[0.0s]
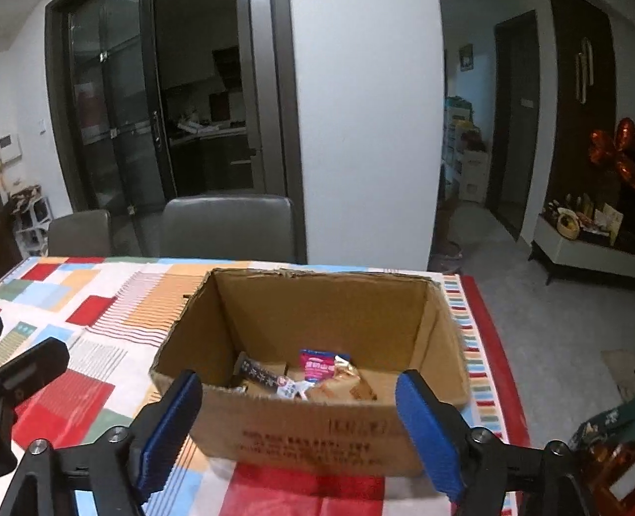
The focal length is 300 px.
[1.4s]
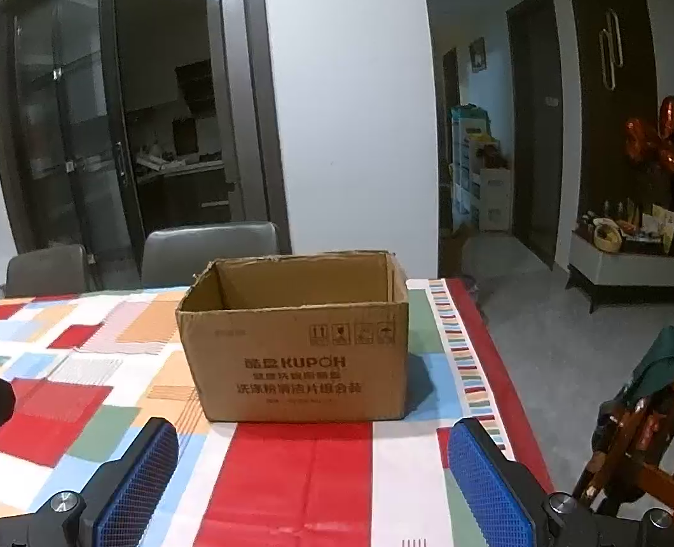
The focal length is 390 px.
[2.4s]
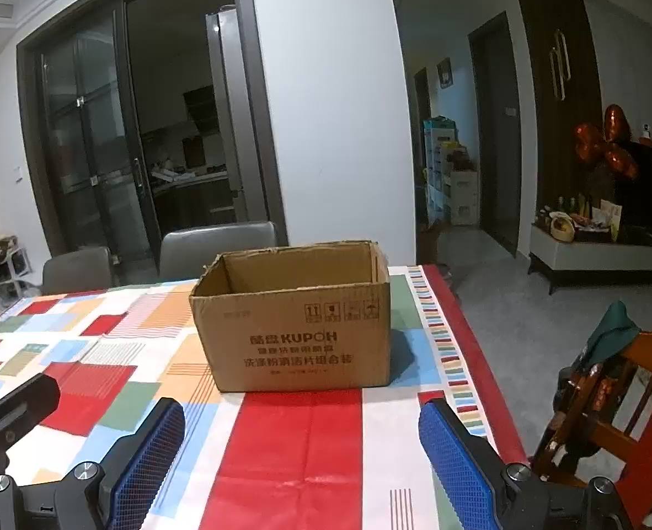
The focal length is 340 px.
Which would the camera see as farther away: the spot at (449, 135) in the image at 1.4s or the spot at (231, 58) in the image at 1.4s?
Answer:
The spot at (449, 135) in the image at 1.4s is deeper.
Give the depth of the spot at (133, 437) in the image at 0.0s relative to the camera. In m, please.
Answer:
0.06 m or so.
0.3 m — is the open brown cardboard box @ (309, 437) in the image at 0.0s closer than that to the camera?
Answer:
Yes
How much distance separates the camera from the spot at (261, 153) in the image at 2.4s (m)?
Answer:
Maybe 1.46 m.
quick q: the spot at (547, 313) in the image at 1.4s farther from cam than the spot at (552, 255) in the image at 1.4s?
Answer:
No
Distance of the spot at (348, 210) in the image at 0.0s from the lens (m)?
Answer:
Its depth is about 1.37 m.
